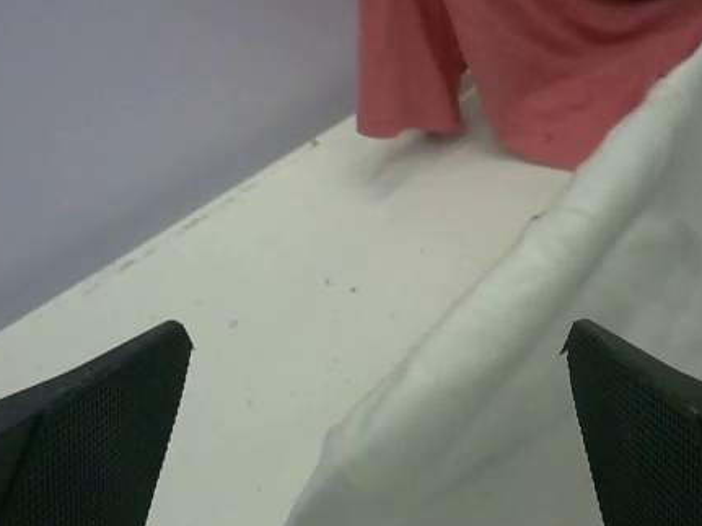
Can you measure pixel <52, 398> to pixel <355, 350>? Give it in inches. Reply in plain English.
Measured in 3D, the distance from pixel <52, 398> to pixel <355, 350> is 16.6 inches.

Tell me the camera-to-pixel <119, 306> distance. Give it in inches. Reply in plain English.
From where the picture was taken, pixel <119, 306> is about 24.2 inches away.

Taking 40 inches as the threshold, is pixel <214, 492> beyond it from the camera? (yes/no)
no

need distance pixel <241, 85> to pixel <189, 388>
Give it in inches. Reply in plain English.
The 3D distance between pixel <241, 85> and pixel <189, 388> comes to 12.5 inches.

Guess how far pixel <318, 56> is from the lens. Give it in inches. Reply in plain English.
Pixel <318, 56> is at a depth of 27.5 inches.

